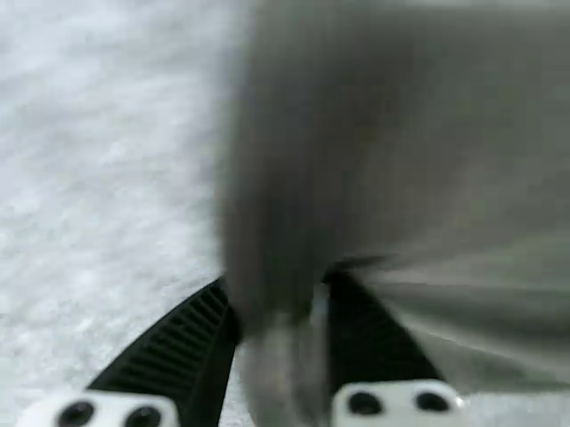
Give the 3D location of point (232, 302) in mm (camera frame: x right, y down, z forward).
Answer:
(-12, 27, 119)

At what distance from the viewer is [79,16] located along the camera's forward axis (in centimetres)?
7.2

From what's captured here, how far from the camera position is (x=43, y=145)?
84 mm

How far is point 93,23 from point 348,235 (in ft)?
0.259

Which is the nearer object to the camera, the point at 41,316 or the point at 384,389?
the point at 384,389

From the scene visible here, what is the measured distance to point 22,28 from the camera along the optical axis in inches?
2.81

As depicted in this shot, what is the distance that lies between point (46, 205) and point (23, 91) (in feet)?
0.086

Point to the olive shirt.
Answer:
[401,151]

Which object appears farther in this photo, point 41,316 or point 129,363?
point 41,316

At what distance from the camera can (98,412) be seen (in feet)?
0.231

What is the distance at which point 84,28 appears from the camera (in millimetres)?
73

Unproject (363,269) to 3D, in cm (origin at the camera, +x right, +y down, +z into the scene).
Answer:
(2.7, 1.8, 12.1)

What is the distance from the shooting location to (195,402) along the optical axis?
0.078m

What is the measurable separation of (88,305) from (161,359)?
0.039m

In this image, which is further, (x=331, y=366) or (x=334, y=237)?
(x=334, y=237)

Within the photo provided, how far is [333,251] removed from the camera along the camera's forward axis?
0.117 metres

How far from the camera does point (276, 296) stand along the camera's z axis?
0.400 ft
